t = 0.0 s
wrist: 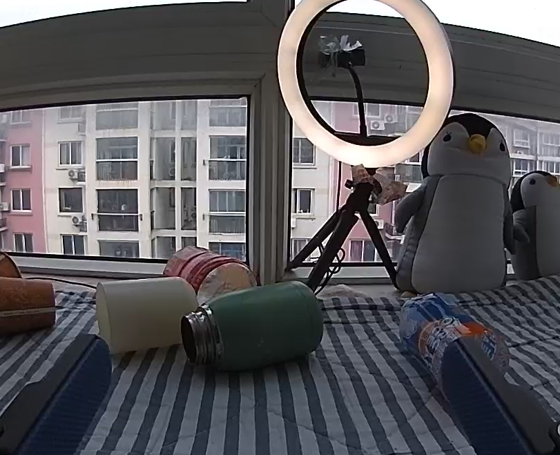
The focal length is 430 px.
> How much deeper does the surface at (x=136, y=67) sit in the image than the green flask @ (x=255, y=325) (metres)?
My estimate is 0.252 meters.
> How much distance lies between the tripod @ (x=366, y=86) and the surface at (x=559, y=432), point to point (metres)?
Around 0.611 meters.
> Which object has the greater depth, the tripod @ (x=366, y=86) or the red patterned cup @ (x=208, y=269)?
The tripod is further.
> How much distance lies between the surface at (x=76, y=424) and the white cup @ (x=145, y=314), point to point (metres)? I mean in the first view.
The distance is about 0.326 meters.
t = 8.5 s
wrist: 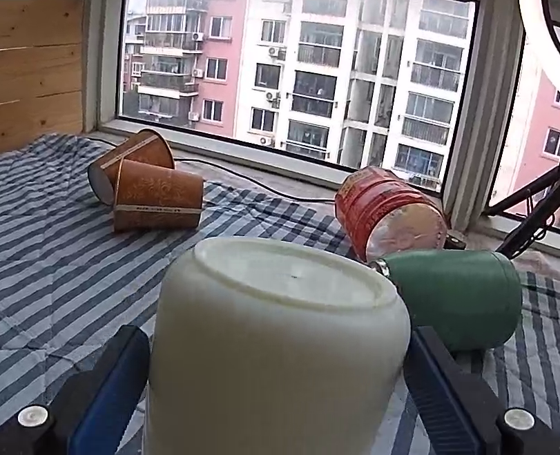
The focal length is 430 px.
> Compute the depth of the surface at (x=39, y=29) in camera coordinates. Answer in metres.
Approximately 0.601 meters.
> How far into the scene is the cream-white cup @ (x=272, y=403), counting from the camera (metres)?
It's roughly 0.091 meters from the lens.
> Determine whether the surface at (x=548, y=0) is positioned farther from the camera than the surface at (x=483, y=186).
No.
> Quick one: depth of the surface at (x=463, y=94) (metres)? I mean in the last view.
The depth is 0.536 meters.
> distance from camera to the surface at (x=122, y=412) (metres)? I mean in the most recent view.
0.094 meters or so.
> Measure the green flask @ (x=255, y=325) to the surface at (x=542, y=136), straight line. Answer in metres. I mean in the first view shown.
approx 0.700 meters
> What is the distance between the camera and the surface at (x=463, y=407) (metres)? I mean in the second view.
It's 0.080 meters away.
